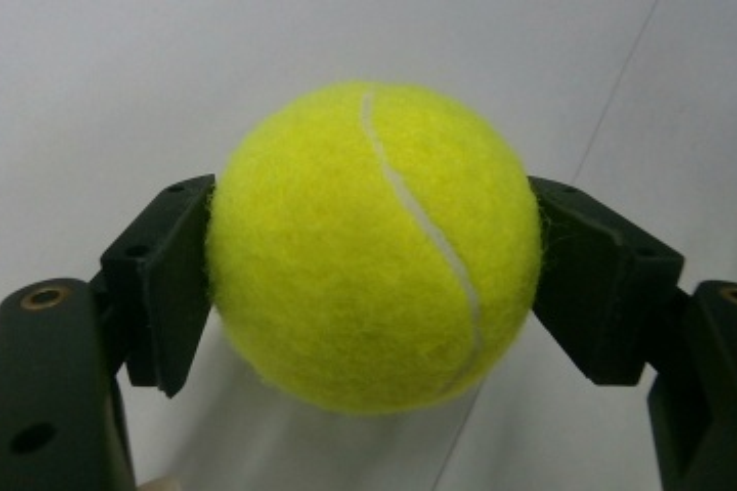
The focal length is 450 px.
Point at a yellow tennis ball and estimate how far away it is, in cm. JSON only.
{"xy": [369, 246], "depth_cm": 7.5}
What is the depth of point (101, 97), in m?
0.154
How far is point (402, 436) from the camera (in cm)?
11.6
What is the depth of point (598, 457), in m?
0.120
